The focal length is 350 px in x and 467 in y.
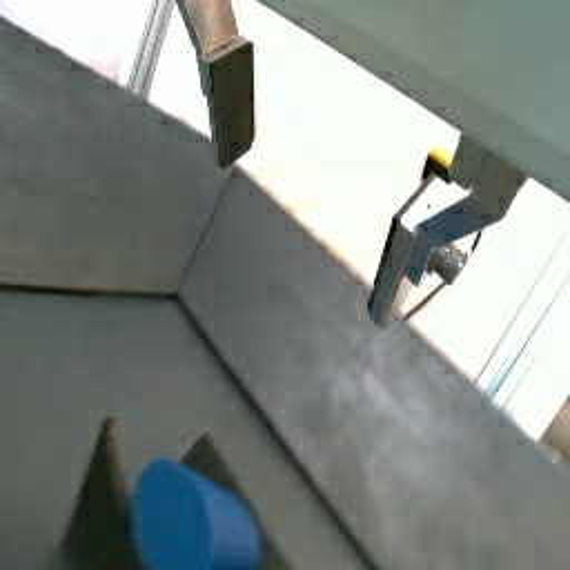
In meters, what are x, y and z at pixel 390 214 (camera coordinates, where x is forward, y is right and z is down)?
(0.558, 0.180, -0.087)

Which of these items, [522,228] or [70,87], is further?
[522,228]

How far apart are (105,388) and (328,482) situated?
0.23 m

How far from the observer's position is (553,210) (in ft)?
1.48

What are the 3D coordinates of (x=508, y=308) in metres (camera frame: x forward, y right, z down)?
(0.472, 0.315, 0.021)

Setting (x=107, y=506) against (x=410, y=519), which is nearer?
(x=107, y=506)

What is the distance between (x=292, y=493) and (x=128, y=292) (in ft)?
0.88

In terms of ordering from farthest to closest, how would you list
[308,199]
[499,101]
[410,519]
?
[308,199]
[410,519]
[499,101]

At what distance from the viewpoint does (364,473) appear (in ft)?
1.22

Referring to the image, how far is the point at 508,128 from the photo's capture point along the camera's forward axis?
0.195ft

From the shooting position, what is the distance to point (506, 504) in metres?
0.35

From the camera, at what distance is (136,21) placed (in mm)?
888

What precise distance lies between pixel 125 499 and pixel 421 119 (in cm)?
54.7

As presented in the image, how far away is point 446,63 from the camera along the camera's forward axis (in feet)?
0.21

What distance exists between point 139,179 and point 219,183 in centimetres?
15.1

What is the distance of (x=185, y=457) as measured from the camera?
28.3 cm

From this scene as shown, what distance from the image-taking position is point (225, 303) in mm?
482

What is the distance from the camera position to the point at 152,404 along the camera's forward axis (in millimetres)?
336

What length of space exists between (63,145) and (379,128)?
45.5cm

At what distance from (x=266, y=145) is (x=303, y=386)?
398 mm

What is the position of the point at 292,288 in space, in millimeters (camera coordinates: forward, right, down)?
(488, 20, 1)

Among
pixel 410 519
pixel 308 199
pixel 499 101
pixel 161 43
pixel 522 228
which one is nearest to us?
pixel 499 101

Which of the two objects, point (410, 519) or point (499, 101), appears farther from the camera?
point (410, 519)
